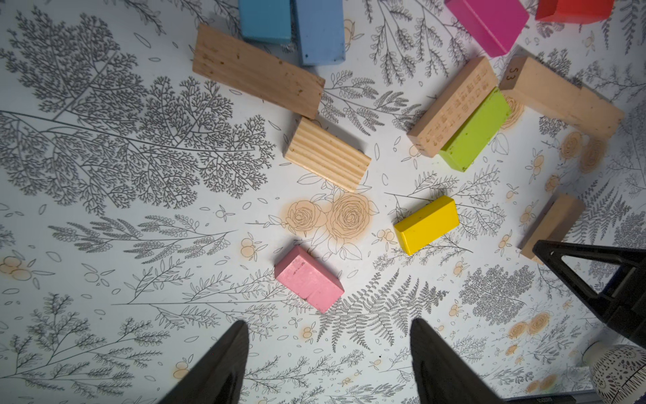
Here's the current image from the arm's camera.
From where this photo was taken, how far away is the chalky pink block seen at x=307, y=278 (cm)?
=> 19.1 centimetres.
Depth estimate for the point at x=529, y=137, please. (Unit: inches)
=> 8.8 inches.
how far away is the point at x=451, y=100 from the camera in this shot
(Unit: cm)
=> 17.4 centimetres.
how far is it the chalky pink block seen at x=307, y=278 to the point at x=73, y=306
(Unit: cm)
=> 17.1 centimetres.
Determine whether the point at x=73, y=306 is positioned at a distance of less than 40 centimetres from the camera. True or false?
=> True.
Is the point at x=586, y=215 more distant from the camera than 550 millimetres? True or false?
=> False.
